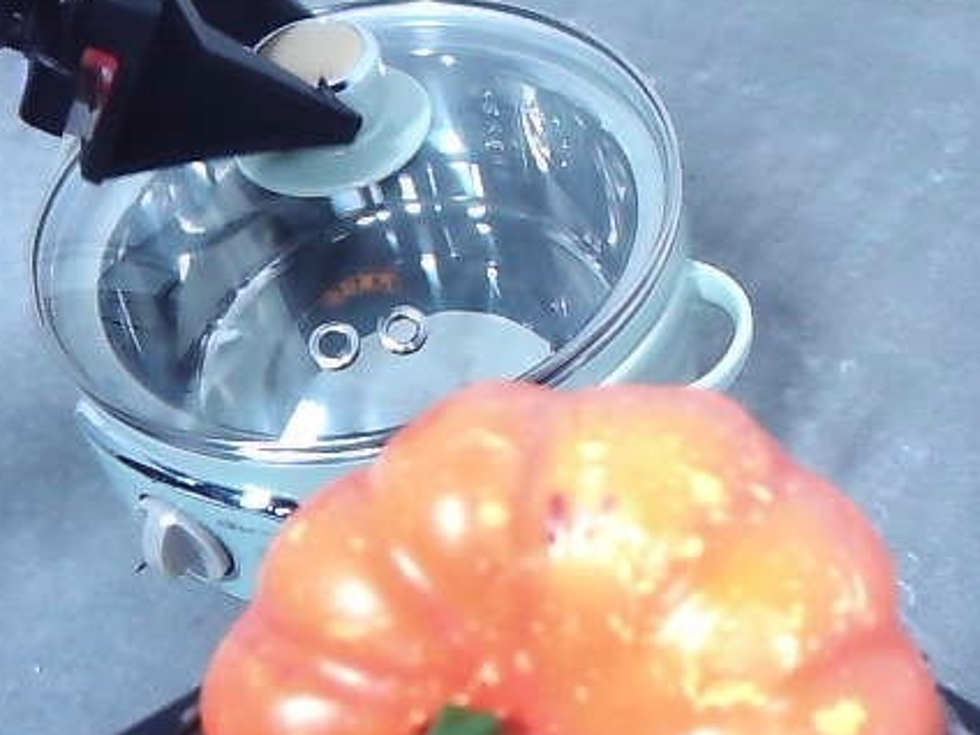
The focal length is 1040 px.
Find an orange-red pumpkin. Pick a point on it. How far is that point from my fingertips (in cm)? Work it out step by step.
Where the fingertips would meet: at (574, 699), depth: about 13.4 cm
Orange-red pumpkin: at (581, 713), depth: about 9.8 cm
Ahead = object depth - fingertip depth = 9.8 - 13.4 = -3.6 cm
Right of the fingertips: about 0.1 cm
Down from the fingertips: about -0.6 cm
Distance = sqrt(ahead^2 + right^2 + down^2) = sqrt((-3.6)^2 + 0.1^2 + (-0.6)^2) = 3.7 cm
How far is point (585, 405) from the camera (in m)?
0.11
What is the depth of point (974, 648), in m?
0.41
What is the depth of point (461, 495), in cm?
10.1
